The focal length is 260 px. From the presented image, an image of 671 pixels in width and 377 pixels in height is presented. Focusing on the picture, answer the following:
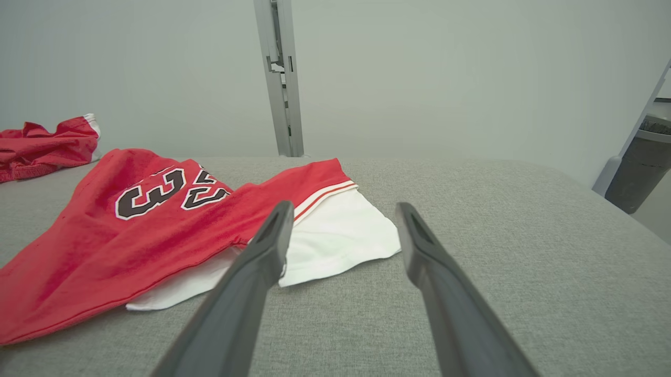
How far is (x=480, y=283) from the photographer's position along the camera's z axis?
219 mm

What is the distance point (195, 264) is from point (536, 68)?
0.820 metres

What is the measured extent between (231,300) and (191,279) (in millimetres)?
192

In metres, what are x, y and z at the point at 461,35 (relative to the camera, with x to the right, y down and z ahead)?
(0.294, -0.356, 0.587)

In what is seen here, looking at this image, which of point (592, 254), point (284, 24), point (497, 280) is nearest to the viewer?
point (497, 280)

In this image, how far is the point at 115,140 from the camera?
2.457 feet

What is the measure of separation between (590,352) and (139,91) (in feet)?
3.093

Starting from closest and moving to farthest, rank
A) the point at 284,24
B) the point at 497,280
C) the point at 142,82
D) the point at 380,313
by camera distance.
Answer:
the point at 380,313, the point at 497,280, the point at 284,24, the point at 142,82

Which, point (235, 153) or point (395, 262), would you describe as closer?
point (395, 262)

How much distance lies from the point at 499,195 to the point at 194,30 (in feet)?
2.355

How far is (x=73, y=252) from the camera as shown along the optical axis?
22.2cm

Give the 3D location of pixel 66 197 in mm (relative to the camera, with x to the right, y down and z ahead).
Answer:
(-372, 12, 342)

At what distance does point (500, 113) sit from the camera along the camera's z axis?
0.680 metres

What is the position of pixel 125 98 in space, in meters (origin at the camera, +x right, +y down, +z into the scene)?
(-0.573, -0.247, 0.684)

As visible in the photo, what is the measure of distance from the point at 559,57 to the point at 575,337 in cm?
70.9

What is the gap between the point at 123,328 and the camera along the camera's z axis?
0.626 ft

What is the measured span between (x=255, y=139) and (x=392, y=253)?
0.603m

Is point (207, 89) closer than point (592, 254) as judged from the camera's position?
No

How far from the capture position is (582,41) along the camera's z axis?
0.583 metres

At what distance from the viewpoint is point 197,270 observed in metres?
0.229

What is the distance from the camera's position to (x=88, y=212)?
0.250 metres

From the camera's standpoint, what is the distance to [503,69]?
623mm

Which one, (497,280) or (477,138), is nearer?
(497,280)
